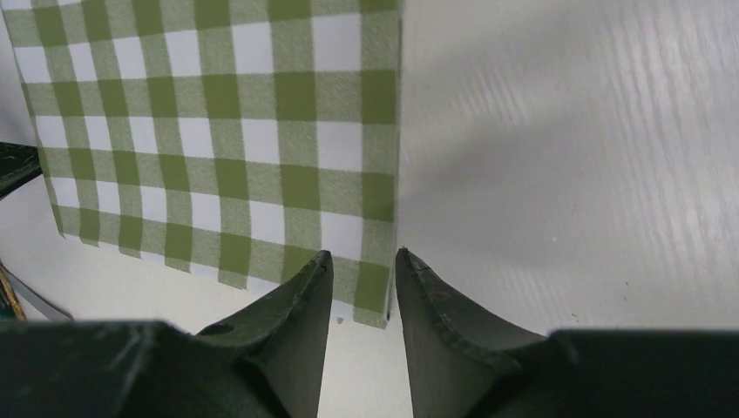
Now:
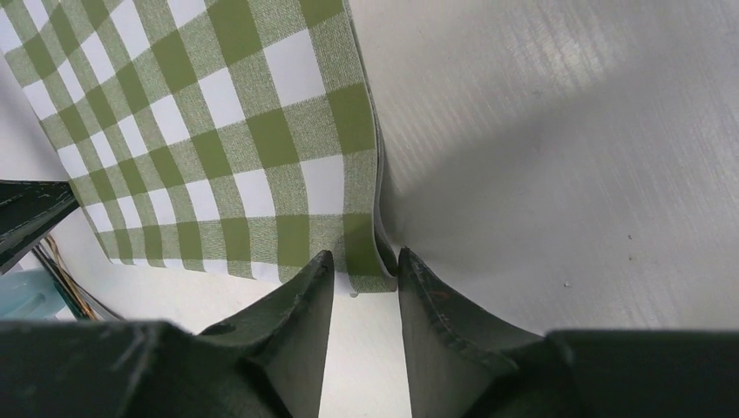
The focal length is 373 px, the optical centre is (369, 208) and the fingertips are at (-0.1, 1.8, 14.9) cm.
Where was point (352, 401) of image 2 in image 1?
[345, 405]
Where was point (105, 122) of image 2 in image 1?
[112, 111]
